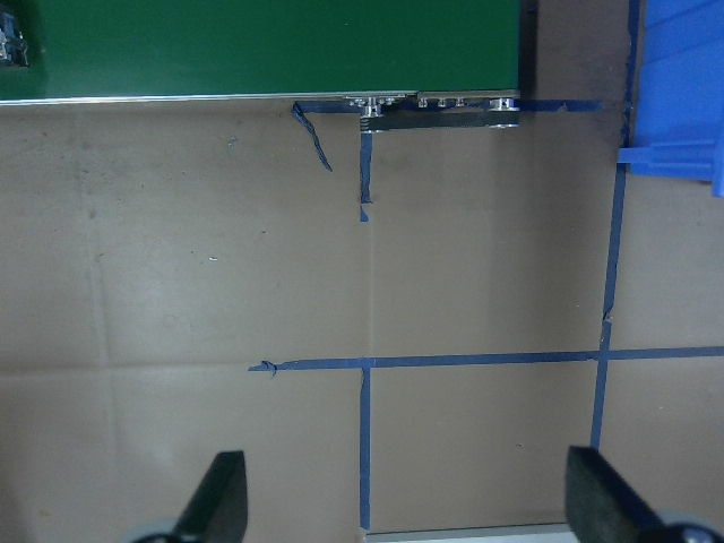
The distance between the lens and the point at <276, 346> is 50.9 cm.
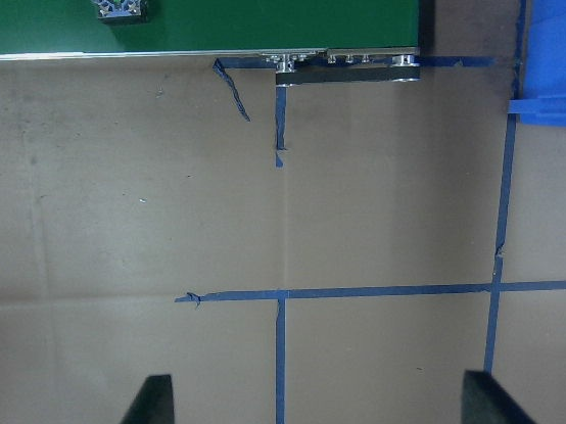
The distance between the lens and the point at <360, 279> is 51.9 cm.
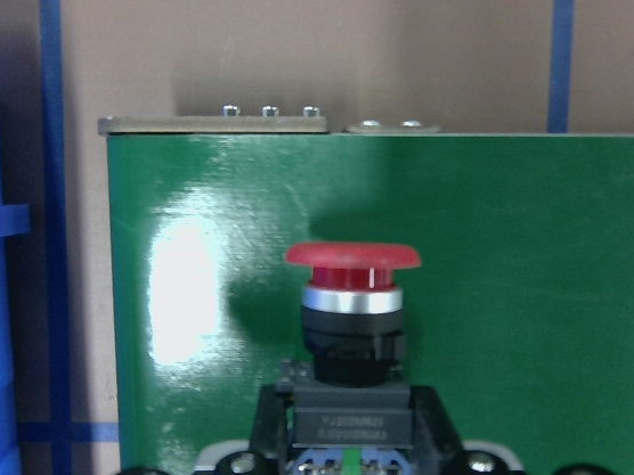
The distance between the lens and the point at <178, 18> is 24.5 cm.
